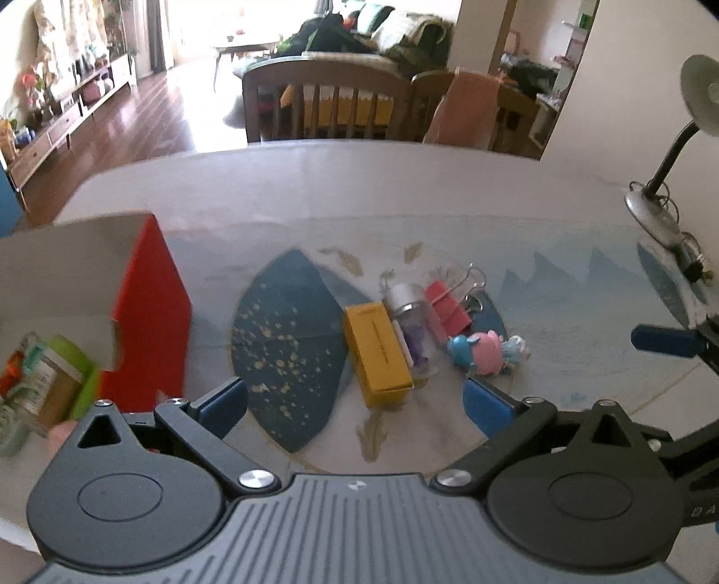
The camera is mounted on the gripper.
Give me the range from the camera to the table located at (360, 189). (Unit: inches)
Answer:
About 15.7 in
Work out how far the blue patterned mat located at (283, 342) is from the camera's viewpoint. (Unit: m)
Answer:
About 0.267 m
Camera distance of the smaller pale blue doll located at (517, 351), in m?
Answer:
About 0.256 m
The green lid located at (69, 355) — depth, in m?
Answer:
About 0.186 m
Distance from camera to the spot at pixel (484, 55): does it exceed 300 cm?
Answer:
No
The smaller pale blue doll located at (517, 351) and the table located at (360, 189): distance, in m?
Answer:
About 0.264 m
